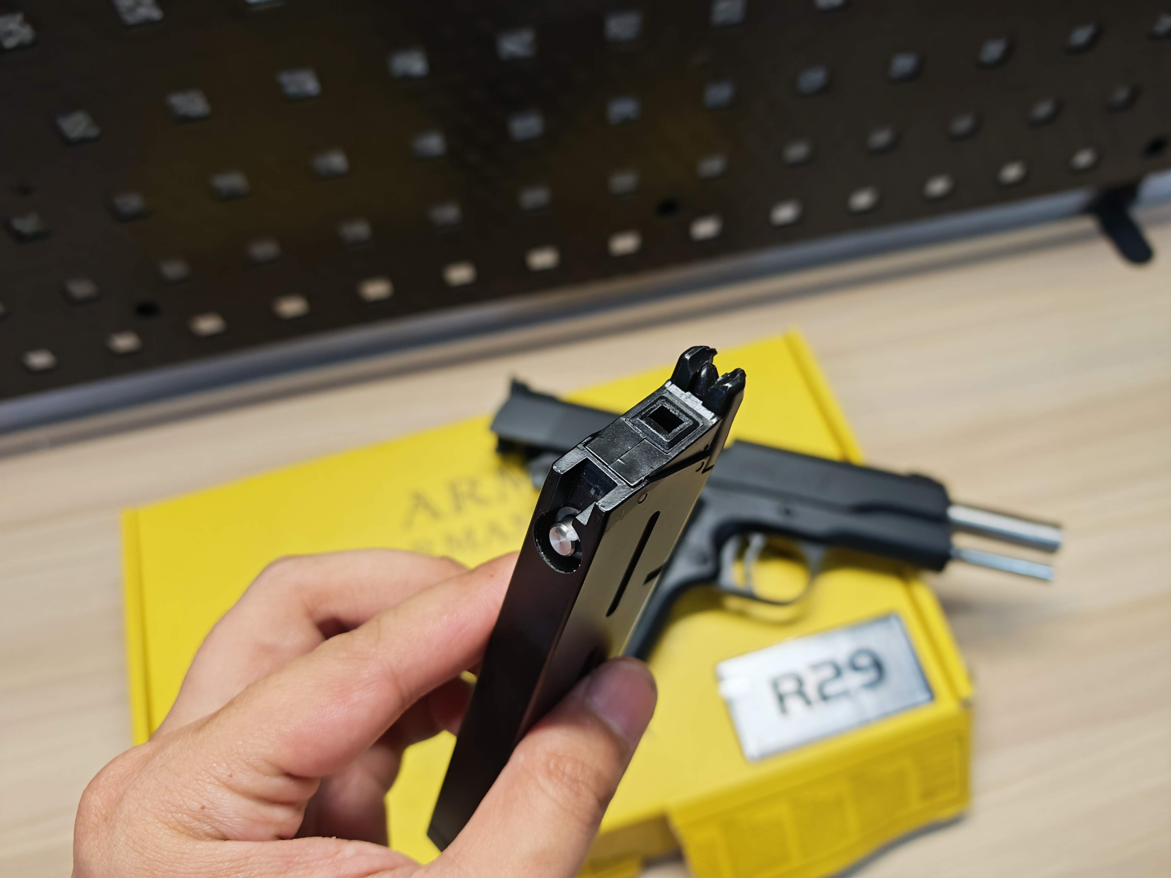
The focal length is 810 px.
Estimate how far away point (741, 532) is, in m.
0.288
